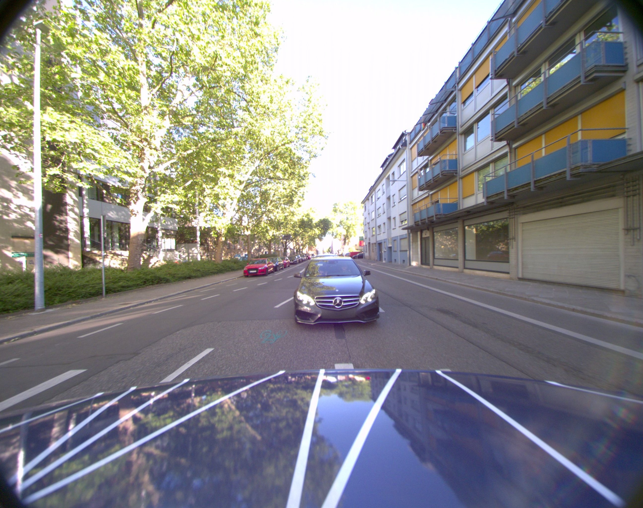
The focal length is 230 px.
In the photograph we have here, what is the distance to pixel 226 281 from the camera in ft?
49.9

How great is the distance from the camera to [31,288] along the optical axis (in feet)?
24.2

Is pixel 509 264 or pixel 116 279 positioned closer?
pixel 116 279

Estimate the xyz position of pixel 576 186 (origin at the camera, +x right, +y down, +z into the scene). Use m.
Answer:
(8.11, -2.25, 7.22)

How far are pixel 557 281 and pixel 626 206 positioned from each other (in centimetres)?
314

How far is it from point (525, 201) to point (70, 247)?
25.7 m

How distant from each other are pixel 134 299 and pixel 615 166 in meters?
16.2

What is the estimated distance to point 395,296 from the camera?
28.2ft

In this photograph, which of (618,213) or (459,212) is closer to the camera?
(618,213)

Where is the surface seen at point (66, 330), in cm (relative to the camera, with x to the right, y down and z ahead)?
(-659, 190, 582)

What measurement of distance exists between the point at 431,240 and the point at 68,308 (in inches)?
813

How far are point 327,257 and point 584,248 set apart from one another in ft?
32.8

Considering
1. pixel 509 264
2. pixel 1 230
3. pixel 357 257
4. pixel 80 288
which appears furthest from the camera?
pixel 357 257

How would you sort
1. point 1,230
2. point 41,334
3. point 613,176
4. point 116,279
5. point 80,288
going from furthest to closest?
point 1,230
point 116,279
point 80,288
point 613,176
point 41,334

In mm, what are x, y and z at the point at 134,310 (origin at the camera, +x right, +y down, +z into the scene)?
(-6577, 1877, 7905)

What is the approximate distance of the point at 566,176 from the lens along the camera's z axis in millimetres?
6782

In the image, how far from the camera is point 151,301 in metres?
9.04

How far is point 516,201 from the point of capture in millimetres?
9348

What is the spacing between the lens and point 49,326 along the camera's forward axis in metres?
5.96

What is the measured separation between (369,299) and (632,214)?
812 cm

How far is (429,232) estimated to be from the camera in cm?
1887

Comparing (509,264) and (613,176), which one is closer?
(613,176)

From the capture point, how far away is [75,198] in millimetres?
15294
